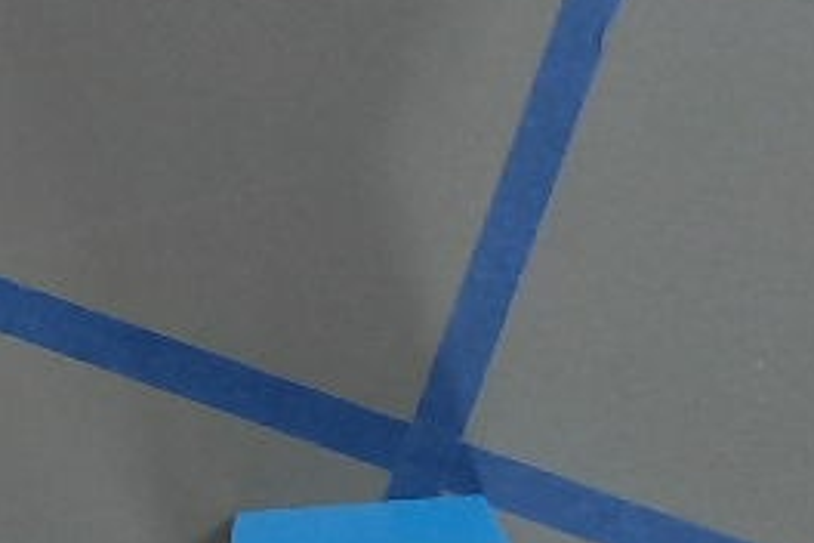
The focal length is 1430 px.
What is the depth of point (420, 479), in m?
0.27
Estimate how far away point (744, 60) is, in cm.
25.9
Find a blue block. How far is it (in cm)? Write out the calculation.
Pixel: (451, 522)
Edge pixels: (231, 536), (496, 526)
Span in the image = sqrt((496 - 231)**2 + (536 - 526)**2) = 265 px
Physical span ~ 4.7 cm
Depth = focal length * physical span / span in the image = 1430 * 4.7 / 265 = 25.4 cm
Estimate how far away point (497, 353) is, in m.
0.27
